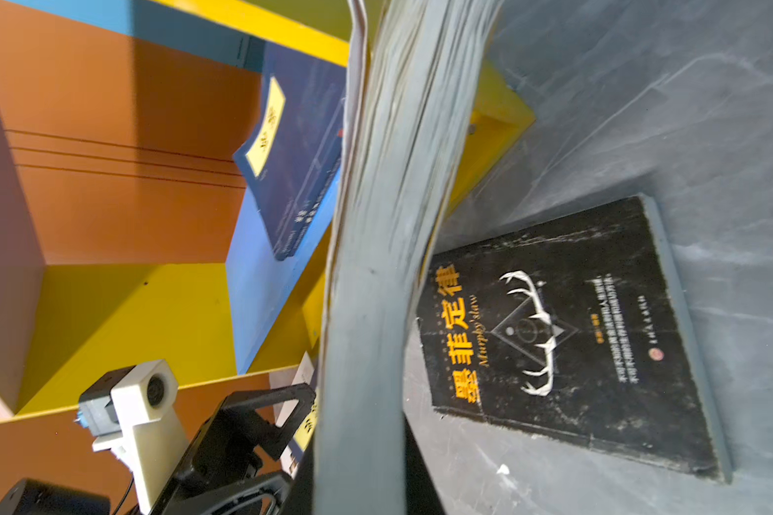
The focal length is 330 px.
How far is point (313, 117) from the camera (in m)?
0.24
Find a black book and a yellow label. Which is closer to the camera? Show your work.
Black book: pixel (557, 338), depth ≈ 24.1 cm
Yellow label: pixel (258, 154), depth ≈ 34.2 cm
Compare the depths: 24.1 < 34.2
Answer: black book
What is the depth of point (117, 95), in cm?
53.7
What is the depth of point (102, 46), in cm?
47.8
